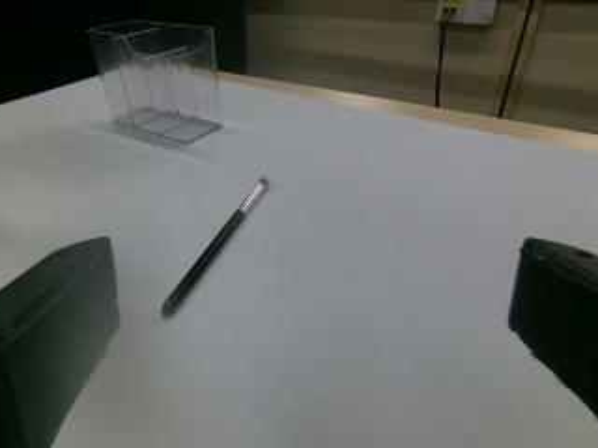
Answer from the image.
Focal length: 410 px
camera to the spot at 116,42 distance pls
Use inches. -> ~15.1 inches
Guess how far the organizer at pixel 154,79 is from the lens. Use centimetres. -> ~38.2 centimetres
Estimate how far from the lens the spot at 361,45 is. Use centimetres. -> ~153.0 centimetres
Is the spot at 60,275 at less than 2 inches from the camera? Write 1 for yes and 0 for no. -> 0
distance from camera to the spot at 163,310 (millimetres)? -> ~221 millimetres
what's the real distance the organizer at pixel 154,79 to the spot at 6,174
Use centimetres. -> ~16.4 centimetres
